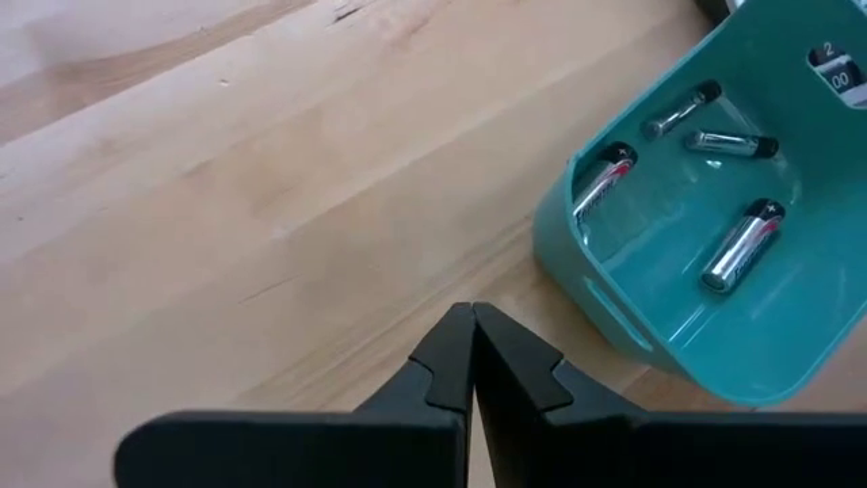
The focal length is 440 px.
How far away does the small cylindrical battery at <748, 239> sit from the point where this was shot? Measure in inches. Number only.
8.0

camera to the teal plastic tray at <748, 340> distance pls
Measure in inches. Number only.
7.0

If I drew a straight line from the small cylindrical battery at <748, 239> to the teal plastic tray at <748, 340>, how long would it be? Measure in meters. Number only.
0.052

